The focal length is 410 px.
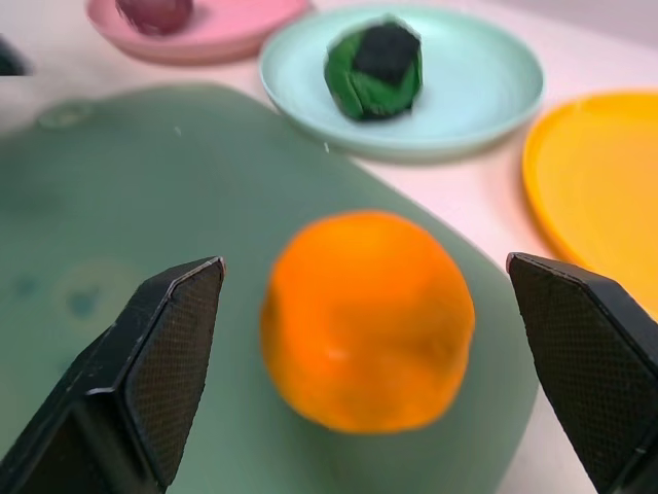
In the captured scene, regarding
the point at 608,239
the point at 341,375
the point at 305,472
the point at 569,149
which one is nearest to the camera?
the point at 341,375

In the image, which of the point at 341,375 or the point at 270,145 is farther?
the point at 270,145

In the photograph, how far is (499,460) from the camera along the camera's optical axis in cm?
12.5

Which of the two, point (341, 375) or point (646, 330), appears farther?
point (341, 375)

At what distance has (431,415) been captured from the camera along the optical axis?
0.359ft

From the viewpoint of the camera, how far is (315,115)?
27.4 centimetres

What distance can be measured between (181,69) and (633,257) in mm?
332

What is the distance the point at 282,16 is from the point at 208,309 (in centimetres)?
36.7

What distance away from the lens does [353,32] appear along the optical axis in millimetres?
261

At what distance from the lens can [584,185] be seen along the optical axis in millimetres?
227

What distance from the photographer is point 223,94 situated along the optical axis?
0.976ft

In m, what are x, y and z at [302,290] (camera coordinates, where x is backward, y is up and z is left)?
(-0.114, -0.012, 0.006)

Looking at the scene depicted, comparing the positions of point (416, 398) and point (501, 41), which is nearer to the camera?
point (416, 398)

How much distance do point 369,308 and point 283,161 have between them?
15.8 cm

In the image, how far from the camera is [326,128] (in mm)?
244

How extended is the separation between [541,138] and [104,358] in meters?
0.262

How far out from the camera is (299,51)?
1.083ft

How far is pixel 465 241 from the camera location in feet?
0.668

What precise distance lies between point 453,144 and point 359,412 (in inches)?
7.21

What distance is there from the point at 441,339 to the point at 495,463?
5.0 centimetres

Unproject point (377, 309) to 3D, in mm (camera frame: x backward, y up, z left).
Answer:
(-109, -17, -15)

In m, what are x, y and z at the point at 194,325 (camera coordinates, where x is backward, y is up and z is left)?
(-0.081, -0.016, 0.026)

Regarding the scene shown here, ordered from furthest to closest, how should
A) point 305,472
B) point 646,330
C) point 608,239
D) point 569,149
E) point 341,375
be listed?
point 569,149, point 608,239, point 305,472, point 341,375, point 646,330
